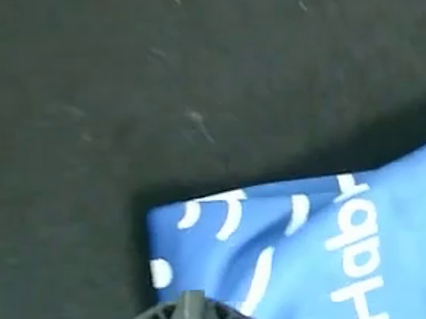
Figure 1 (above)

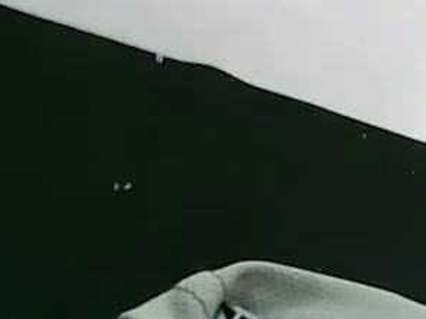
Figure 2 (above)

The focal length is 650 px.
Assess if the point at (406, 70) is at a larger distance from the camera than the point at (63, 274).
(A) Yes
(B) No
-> (A)
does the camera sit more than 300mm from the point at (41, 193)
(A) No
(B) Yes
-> (B)
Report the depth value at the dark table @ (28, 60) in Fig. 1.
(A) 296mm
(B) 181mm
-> (A)
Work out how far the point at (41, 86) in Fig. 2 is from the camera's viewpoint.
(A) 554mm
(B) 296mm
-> (A)
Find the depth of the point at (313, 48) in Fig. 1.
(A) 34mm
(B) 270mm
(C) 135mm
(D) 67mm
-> (B)
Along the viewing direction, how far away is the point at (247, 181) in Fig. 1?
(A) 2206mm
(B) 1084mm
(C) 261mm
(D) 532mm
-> (C)
